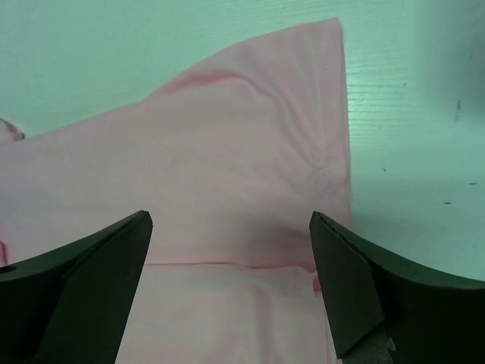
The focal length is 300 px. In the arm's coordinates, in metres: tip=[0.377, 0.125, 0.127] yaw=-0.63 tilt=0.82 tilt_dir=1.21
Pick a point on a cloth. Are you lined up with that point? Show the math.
Cloth: at (231, 153)
Spot straight below the gripper: (272, 192)
Error right in the image ~ -0.037 m
Error up in the image ~ 0.034 m
Image right, in the arm's axes = (cos(yaw), sin(yaw)) = (cos(-0.63), sin(-0.63)) = (0.808, -0.589)
Image up, in the arm's axes = (-sin(yaw), cos(yaw)) = (0.589, 0.808)
Move = error right * image right + error up * image up = -0.037 * (0.808, -0.589) + 0.034 * (0.589, 0.808) = (-0.010, 0.049) m
Target = tip + move = (0.377, 0.125) + (-0.010, 0.049) = (0.367, 0.174) m
Distance to move = sqrt((-0.010)**2 + 0.049**2) = 0.050 m
Lined up (within 0.02 m)? 0.050 >= 0.02, so no
